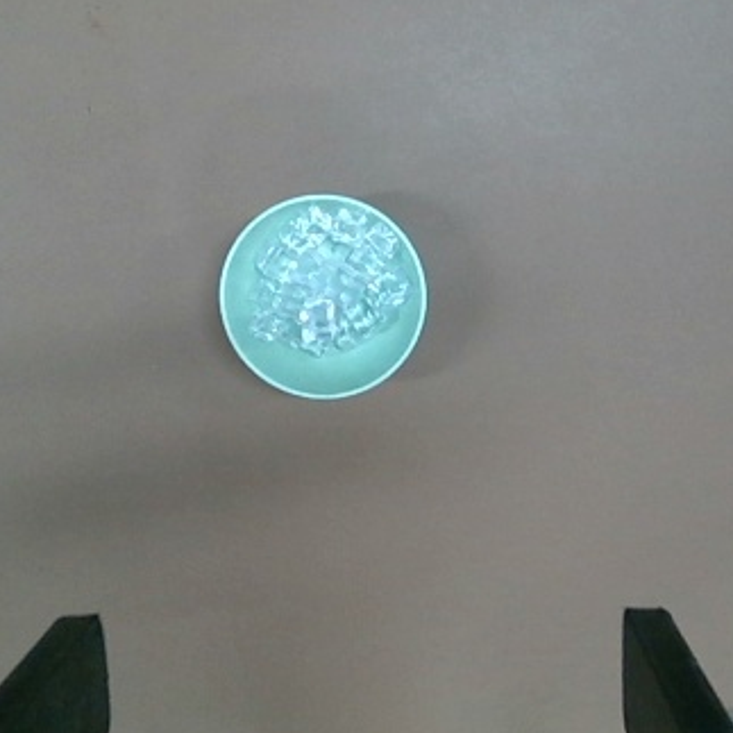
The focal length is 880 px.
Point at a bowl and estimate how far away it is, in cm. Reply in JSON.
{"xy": [253, 330], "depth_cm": 59.2}
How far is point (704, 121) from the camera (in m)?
0.61
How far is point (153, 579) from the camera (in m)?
0.66
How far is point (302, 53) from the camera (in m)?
0.60
